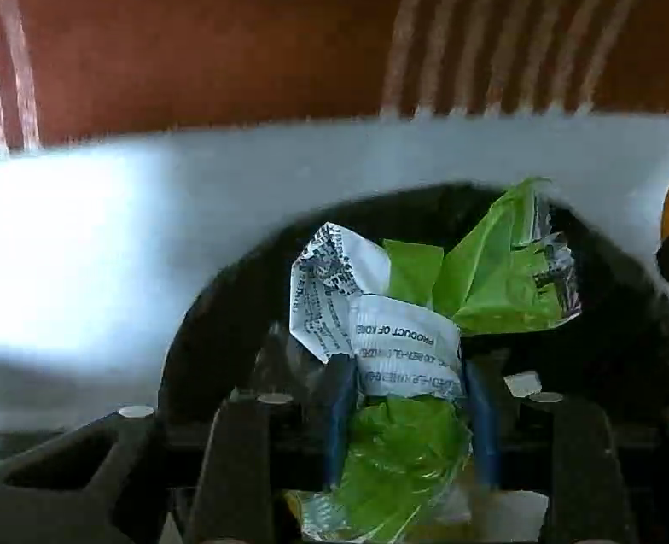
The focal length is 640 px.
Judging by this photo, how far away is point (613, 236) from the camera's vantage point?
0.412m

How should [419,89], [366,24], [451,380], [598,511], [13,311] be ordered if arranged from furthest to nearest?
[13,311], [419,89], [366,24], [451,380], [598,511]

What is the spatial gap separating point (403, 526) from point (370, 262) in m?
0.070

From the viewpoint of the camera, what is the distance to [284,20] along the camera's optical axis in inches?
7.46

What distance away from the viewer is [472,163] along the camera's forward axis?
13.47 inches

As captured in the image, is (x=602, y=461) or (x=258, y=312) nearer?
(x=602, y=461)

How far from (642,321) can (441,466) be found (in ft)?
0.778

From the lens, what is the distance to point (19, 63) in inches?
7.16

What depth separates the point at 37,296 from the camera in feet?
1.305

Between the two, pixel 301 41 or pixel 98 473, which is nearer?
pixel 98 473

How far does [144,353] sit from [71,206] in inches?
6.89

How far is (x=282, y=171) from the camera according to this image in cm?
33.1

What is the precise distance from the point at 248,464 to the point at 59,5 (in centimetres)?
15.4

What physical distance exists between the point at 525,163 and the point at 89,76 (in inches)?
9.56

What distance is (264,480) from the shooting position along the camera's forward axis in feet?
0.259

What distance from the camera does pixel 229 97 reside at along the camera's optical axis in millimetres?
212

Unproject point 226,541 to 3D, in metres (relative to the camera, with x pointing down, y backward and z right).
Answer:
(0.030, -0.066, -0.013)

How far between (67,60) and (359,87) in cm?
10.2

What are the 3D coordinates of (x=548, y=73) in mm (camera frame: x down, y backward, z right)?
(-75, -223, 80)

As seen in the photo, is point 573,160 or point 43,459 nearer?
point 43,459

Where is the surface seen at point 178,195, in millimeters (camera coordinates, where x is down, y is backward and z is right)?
(-40, -336, -85)

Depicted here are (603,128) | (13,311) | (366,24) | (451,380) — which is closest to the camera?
(451,380)

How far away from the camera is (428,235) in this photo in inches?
14.43
